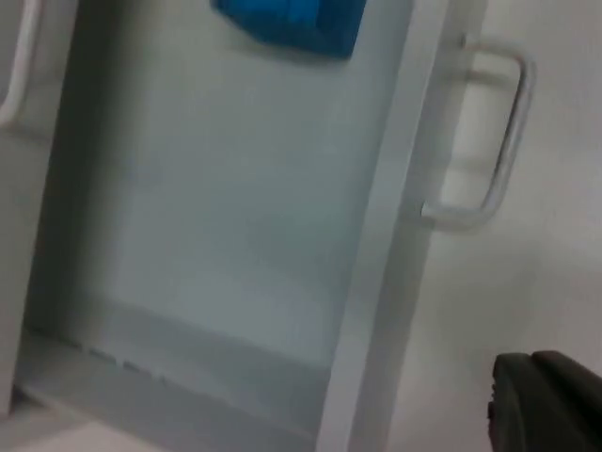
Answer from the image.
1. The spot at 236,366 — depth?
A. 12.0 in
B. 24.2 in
A
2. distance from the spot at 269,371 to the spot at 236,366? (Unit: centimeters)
1.9 cm
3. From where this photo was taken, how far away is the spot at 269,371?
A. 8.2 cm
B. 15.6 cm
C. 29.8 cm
C
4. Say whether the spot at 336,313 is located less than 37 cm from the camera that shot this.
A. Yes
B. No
A
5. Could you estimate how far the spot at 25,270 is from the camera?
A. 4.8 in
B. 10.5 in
B
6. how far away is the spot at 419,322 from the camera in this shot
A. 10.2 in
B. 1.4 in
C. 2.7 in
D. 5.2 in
A
